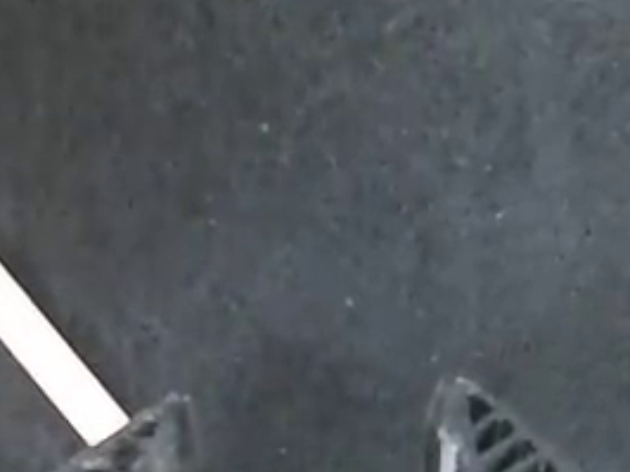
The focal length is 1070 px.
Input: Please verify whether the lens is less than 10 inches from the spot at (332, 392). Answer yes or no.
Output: Yes
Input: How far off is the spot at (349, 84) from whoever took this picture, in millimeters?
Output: 147 millimeters
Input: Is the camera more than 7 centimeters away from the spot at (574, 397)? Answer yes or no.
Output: Yes
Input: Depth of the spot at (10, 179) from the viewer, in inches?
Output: 5.5 inches
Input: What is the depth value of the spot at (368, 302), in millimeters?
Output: 144 millimeters
